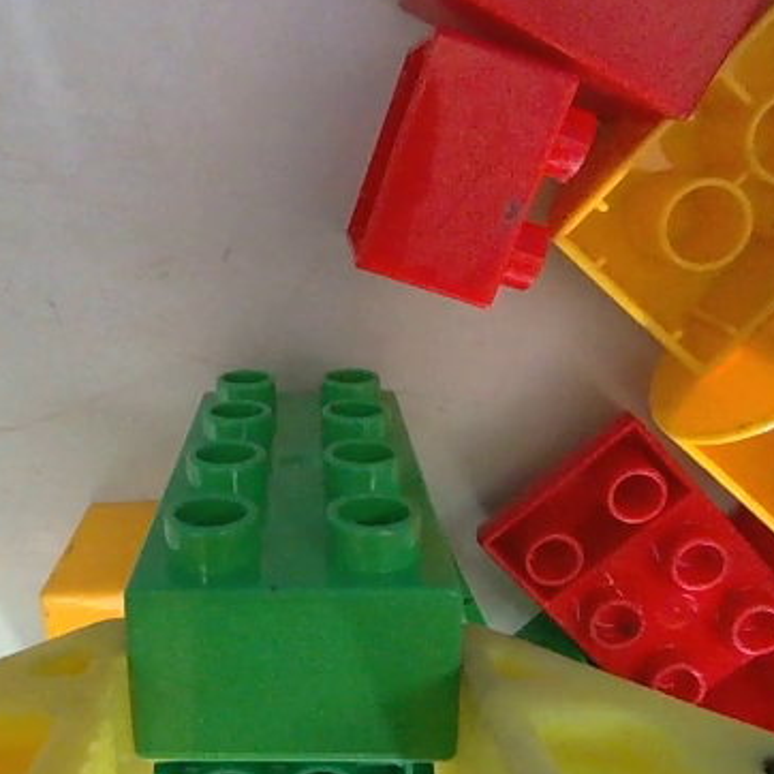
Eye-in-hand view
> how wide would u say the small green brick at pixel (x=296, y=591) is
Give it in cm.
3.3
